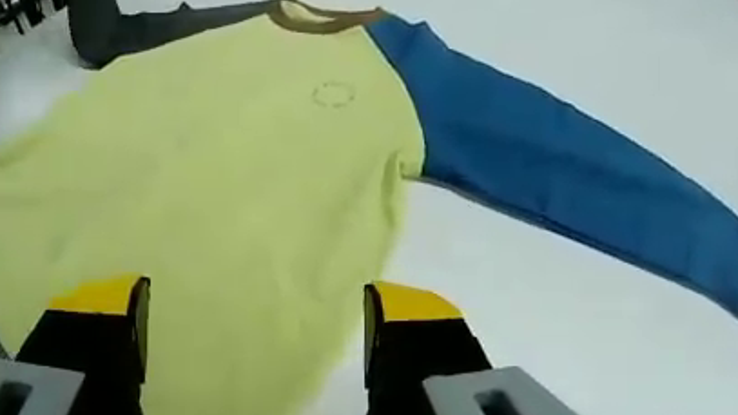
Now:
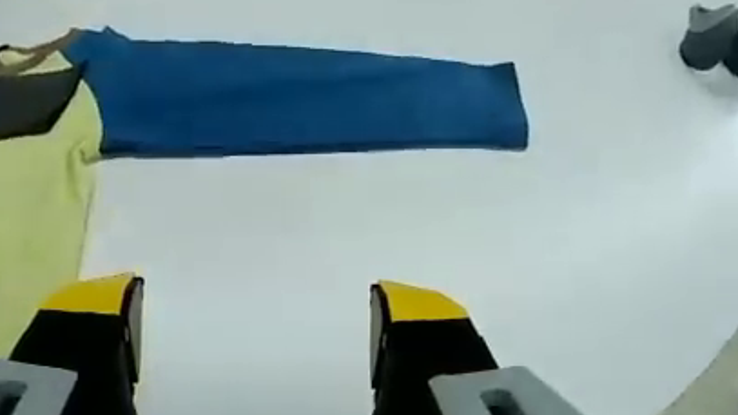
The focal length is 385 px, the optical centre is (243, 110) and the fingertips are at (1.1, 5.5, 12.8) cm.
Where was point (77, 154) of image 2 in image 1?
[397, 165]
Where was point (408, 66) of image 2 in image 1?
[695, 194]
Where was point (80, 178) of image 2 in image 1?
[399, 197]
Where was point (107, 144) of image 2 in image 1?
[430, 165]
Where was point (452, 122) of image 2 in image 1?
[709, 268]
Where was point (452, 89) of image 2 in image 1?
[717, 234]
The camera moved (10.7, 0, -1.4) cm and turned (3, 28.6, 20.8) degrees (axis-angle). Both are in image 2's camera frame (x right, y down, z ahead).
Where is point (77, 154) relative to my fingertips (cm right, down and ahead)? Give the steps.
Match in image 1: (397, 165)
Lens distortion: too large to triangulate
Depth ~ 25.6 cm
Right of the camera ~ -12.0 cm
Down from the camera ~ 3.2 cm
Offset = (right, down, depth) - fingertips = (-12.0, 3.2, 25.6) - (1.1, 5.5, 12.8) = (-13.1, -2.3, 12.8) cm
Would the fingertips close on that exact spot? no
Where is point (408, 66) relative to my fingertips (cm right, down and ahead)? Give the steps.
Match in image 1: (695, 194)
Lens distortion: too large to triangulate
Depth ~ 28.8 cm
Right of the camera ~ 13.3 cm
Down from the camera ~ -3.6 cm
Offset = (right, down, depth) - fingertips = (13.3, -3.6, 28.8) - (1.1, 5.5, 12.8) = (12.2, -9.1, 16.0) cm
Would the fingertips close on that exact spot? no
